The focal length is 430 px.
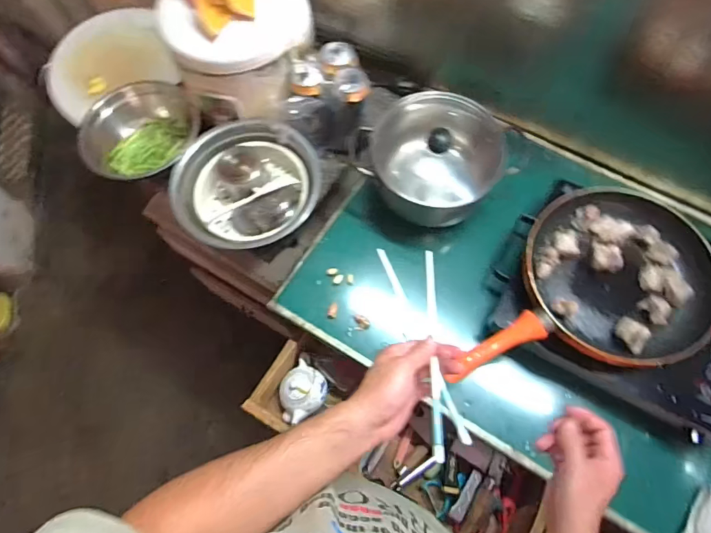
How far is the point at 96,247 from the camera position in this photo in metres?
1.622

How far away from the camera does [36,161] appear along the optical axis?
183.2 centimetres

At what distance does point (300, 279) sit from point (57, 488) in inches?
54.41

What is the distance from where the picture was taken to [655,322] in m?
0.667

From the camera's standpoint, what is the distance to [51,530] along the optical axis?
306mm

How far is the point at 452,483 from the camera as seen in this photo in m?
0.757

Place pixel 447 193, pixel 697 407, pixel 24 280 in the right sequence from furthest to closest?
pixel 24 280 > pixel 447 193 > pixel 697 407

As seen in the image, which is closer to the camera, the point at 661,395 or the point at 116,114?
the point at 661,395

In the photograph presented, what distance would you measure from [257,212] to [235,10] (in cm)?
33.2

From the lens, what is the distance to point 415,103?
0.739m

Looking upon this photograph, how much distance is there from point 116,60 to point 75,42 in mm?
103

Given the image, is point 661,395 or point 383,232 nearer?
point 661,395

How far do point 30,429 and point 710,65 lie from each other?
2.208 metres

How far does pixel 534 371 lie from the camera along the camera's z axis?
749 millimetres

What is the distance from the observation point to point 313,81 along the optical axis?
772 mm

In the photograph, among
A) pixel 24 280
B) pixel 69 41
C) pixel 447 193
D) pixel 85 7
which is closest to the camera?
pixel 447 193

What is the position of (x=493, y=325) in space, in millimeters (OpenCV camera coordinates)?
(227, 97, 700)

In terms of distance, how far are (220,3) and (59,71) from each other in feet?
2.186

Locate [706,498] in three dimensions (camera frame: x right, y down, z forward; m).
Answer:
(0.531, 0.350, 0.638)

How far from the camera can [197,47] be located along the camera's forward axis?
0.716 metres

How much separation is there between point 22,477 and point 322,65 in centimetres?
170.0

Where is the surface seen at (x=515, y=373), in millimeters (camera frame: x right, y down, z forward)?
(313, 208, 833)

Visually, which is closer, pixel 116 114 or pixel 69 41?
pixel 116 114
